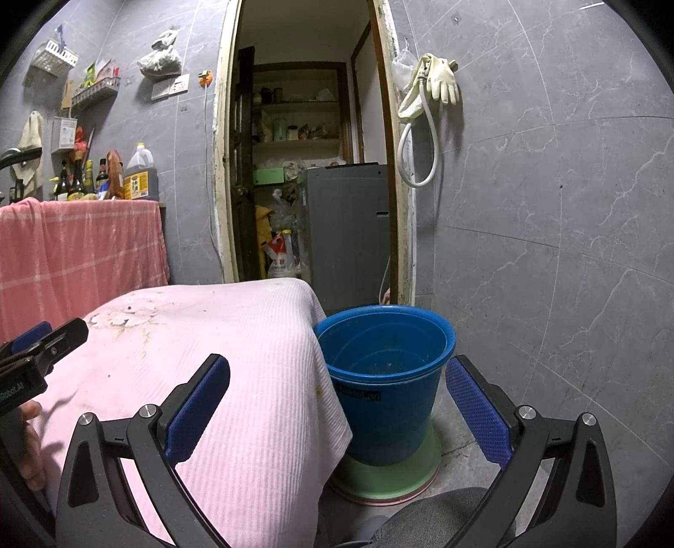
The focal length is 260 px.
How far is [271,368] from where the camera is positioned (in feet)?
0.77

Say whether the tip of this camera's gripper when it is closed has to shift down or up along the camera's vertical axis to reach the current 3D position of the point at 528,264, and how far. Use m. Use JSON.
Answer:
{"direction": "up", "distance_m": 0.078}

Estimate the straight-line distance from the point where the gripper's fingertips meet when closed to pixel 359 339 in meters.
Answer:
0.46

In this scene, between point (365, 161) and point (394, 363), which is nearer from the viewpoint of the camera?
point (394, 363)

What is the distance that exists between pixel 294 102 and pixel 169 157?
1548 millimetres

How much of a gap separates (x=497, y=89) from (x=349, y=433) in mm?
900

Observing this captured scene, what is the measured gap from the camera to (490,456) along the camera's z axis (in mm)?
60

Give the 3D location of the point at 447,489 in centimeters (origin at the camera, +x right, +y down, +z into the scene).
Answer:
(29.4, 54.0, 45.7)

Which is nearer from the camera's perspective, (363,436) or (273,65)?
(363,436)

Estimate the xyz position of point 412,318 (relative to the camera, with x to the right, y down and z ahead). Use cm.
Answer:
(16.7, 8.0, 53.4)

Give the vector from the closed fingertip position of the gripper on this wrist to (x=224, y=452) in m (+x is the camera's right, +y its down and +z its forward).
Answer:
(-0.078, 0.084, 0.011)

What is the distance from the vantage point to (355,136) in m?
1.93

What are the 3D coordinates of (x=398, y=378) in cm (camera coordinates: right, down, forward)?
(8.8, 13.4, 33.0)

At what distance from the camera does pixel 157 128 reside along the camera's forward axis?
27.64 inches

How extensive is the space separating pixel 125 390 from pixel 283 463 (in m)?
0.16

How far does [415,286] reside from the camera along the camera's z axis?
1.06 m

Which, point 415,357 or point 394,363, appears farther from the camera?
point 394,363

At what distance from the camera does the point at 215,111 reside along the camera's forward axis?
0.75 metres

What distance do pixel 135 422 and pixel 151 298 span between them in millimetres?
494

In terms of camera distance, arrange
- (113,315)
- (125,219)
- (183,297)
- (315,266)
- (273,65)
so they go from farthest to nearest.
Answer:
1. (273,65)
2. (315,266)
3. (125,219)
4. (183,297)
5. (113,315)

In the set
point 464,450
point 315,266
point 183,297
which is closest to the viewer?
point 183,297

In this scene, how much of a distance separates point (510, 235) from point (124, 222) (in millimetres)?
1060

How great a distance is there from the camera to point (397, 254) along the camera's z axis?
3.513 feet

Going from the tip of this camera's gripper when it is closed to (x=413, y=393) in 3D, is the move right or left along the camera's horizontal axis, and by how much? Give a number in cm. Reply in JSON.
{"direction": "right", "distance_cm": 11.8}

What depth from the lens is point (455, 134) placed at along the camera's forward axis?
73.5cm

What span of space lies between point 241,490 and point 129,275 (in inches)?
26.80

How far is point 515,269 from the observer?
1.915 feet
